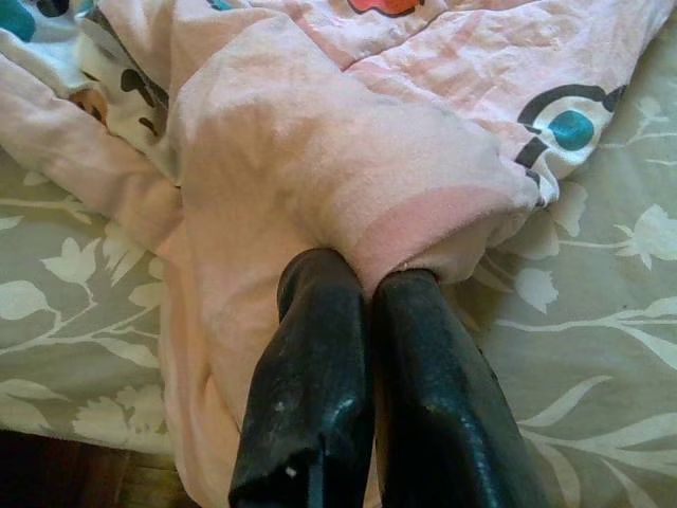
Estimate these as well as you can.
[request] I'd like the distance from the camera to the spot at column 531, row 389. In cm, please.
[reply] about 18.7 cm
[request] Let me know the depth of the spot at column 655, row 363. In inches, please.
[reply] about 7.4 in
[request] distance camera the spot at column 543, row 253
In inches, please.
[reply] about 7.9 in
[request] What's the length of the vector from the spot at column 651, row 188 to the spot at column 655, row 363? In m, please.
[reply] about 0.086 m
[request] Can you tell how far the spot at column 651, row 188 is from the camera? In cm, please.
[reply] about 21.0 cm
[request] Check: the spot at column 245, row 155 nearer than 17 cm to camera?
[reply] yes
